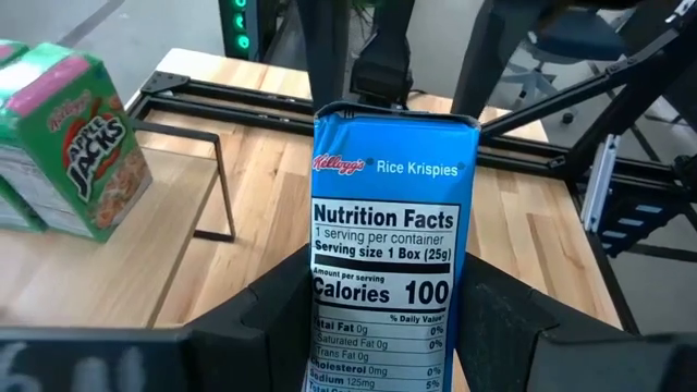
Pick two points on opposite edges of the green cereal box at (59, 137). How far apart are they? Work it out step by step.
Real size ≈ 13.4 cm
Edges: (24, 55), (104, 241)
Apparent size = √((104 - 24)² + (241 - 55)²) = 202 px
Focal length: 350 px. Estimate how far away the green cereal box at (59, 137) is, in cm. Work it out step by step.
Distance from the camera = focal length · real size / apparent size = 350 · 13.4 / 202 = 23.2 cm
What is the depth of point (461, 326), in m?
0.088
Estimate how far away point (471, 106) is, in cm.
12.4
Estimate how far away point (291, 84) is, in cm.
67.6
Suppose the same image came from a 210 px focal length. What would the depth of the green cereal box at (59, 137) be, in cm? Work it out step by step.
Distance from the camera = focal length · real size / apparent size = 210 · 13.4 / 202 = 13.9 cm
